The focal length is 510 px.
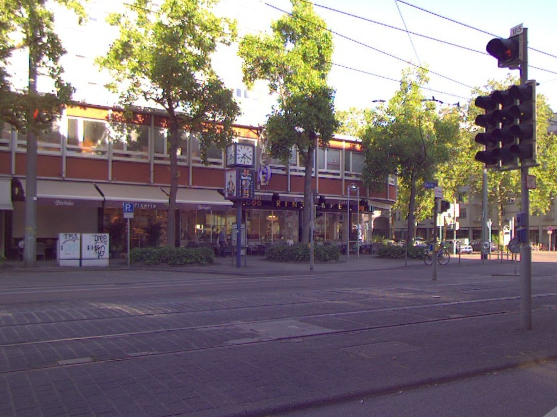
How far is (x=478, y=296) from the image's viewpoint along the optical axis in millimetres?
11317

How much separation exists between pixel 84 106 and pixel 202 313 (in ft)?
71.0

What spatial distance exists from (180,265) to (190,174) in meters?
8.70

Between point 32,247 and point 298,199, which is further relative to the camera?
point 298,199

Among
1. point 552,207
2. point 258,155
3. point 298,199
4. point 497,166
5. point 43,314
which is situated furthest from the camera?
point 552,207

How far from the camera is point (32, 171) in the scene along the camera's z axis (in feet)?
84.6

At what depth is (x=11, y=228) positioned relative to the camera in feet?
88.2

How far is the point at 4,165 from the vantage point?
25.1m

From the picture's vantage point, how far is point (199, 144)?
26682 millimetres

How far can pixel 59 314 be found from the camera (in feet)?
28.0

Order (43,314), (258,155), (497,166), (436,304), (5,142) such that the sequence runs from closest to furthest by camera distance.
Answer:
(497,166) → (43,314) → (436,304) → (5,142) → (258,155)

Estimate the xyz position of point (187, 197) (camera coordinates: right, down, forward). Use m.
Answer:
(-4.85, -0.54, 27.67)

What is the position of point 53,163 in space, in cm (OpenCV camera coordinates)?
(-1126, -214, 2628)

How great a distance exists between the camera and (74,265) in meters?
21.5

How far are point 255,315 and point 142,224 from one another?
73.8ft

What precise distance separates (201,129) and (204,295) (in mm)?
20758

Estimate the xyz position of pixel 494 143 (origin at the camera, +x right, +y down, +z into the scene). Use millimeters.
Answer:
(3215, -928, 7569)

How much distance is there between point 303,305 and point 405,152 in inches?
980

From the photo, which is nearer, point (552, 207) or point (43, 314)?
point (43, 314)

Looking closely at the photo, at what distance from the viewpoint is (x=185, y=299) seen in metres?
10.5

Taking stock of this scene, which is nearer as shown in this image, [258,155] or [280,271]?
[280,271]

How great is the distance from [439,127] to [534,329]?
25.3 metres

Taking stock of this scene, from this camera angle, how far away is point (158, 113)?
95.8ft
